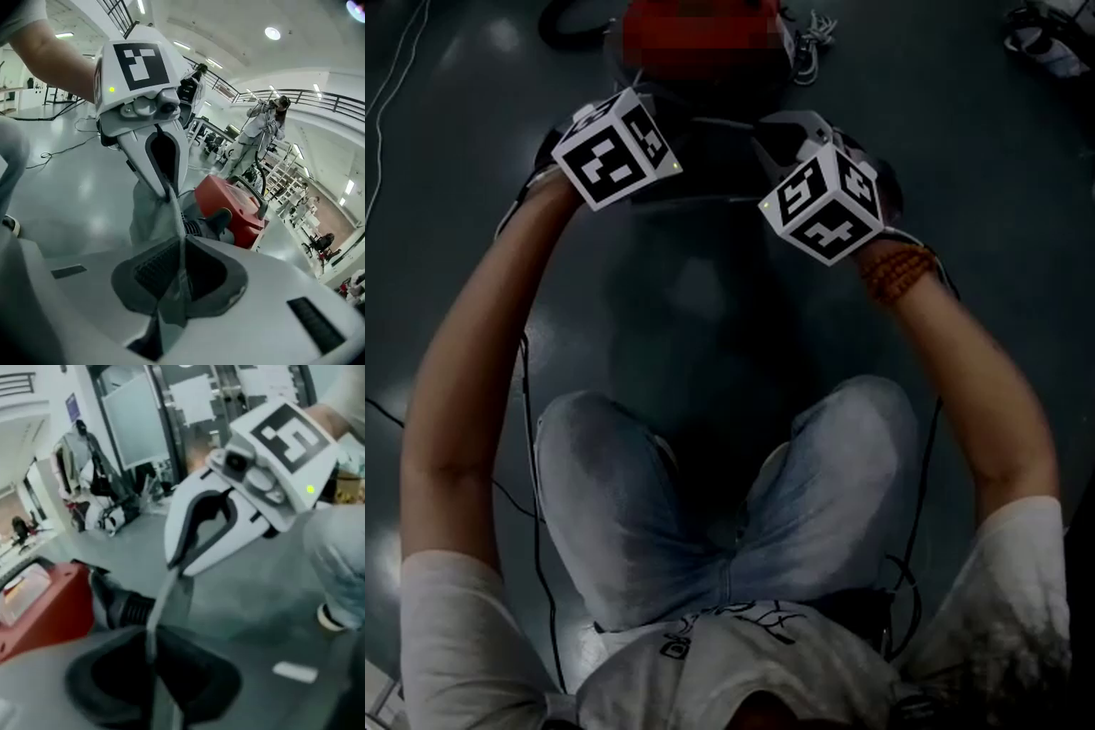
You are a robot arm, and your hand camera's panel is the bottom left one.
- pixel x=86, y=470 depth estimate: 53 in
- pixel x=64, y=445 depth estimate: 44 in
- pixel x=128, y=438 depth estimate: 63 in
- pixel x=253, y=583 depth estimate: 24 in
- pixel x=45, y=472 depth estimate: 62 in
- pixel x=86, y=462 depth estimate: 53 in
